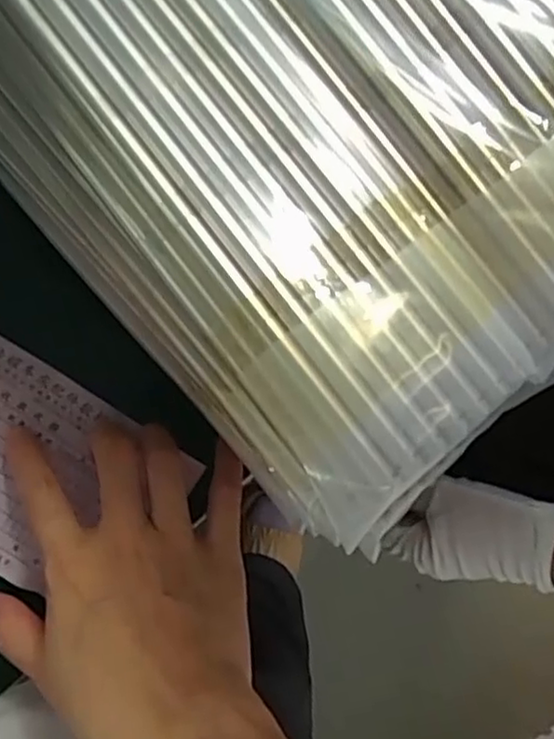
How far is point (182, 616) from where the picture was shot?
257mm

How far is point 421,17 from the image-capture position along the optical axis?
21.0 cm

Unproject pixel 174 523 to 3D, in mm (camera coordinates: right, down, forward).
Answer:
(-44, 64, 278)

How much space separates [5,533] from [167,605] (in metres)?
0.101

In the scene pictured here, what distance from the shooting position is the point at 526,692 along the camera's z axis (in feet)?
3.748

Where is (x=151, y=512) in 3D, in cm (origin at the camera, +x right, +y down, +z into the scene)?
(-5.5, 6.1, 28.5)

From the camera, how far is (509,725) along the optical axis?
1124mm

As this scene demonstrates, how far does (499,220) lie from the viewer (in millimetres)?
201

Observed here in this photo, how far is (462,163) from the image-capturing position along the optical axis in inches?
8.00

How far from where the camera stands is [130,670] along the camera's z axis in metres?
0.240

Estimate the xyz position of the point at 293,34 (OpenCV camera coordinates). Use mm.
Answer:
(4, -102, 209)

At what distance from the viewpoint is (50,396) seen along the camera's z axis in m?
0.327

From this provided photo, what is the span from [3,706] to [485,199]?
0.276 m

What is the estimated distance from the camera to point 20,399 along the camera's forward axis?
0.324m

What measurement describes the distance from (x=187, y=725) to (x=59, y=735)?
8.9 cm

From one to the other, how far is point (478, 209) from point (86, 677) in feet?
0.678

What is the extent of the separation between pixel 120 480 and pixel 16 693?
0.375 feet
